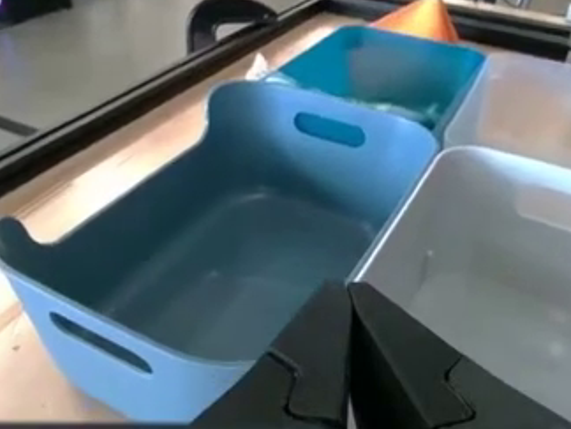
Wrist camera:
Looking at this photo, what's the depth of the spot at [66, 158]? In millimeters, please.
425 millimeters.
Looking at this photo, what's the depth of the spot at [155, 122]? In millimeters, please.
478 millimeters.
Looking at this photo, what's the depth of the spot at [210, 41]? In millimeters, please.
634 millimeters.
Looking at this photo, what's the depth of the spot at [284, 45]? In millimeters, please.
641 millimeters.
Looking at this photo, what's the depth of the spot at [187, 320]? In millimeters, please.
298 millimeters.
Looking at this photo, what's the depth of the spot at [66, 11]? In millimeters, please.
3411 millimeters.
